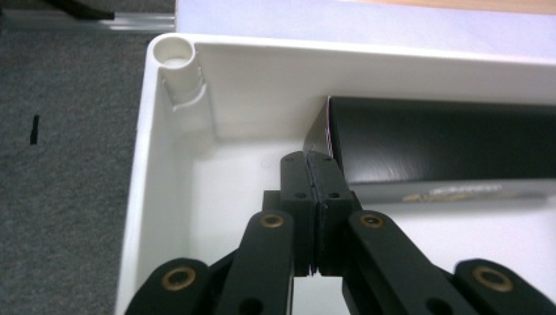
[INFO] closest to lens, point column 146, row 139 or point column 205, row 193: Point column 146, row 139.
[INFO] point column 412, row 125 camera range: 151mm.
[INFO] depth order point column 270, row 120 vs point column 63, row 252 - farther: Point column 63, row 252.
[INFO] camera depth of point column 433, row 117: 155mm.
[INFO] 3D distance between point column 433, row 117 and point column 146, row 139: 144mm.
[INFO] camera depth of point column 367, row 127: 146mm.
